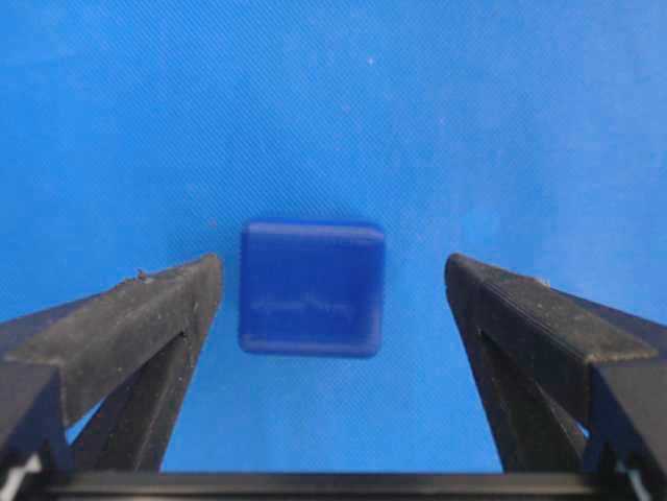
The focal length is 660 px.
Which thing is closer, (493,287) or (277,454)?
(493,287)

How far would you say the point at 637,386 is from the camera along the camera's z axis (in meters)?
0.088

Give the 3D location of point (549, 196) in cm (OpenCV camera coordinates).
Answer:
(7.9, -1.7, 23.0)

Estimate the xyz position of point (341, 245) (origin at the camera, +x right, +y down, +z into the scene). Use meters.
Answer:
(0.006, 0.000, 0.191)

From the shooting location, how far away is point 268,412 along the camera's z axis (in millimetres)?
233

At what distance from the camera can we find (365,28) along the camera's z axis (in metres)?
0.229

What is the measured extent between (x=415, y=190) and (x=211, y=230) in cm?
7.2

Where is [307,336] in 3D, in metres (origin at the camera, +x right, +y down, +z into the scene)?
(-0.004, 0.026, 0.192)

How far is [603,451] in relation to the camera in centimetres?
8.7

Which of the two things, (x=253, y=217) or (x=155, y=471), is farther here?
(x=253, y=217)

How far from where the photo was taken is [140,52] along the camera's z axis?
22.8cm

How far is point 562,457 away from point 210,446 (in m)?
0.143

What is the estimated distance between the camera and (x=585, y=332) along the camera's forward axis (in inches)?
4.05

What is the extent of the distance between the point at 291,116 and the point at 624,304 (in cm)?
13.4

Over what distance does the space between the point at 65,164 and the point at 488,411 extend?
16.7 cm

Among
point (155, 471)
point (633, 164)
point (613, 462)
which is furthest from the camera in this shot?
point (633, 164)

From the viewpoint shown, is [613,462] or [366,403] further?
[366,403]

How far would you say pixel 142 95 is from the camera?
0.750ft

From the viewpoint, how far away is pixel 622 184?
230mm

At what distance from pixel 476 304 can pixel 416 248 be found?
0.093 m

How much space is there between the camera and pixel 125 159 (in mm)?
229

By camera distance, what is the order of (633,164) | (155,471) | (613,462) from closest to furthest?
(613,462), (155,471), (633,164)

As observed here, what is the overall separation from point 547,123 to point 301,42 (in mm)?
90
